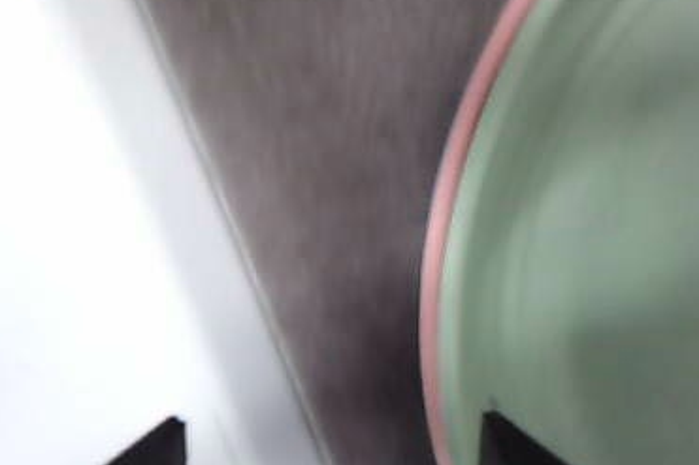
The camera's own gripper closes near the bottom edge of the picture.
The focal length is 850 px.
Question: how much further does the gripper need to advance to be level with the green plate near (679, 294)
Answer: Approx. 5.3 cm

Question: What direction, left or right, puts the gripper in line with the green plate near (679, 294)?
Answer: Right

